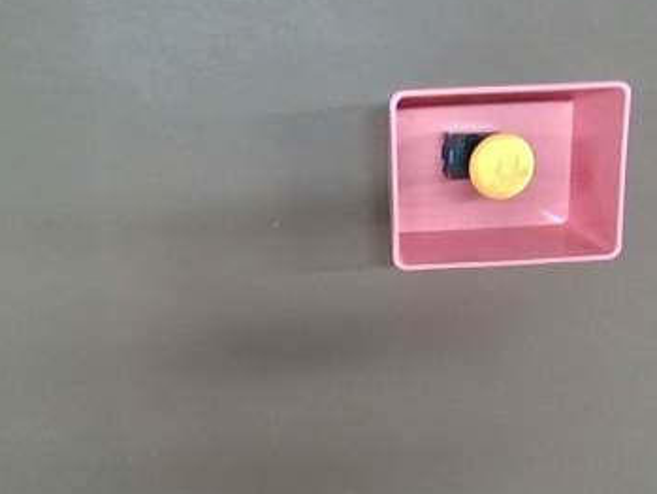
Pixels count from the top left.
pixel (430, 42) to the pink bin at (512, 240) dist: 14.4 cm.
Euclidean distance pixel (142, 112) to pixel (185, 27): 6.3 cm.
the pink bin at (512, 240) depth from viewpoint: 49.8 cm.
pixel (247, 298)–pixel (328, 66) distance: 17.1 cm.
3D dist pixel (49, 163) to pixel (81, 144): 2.6 cm.
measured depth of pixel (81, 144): 49.5 cm.
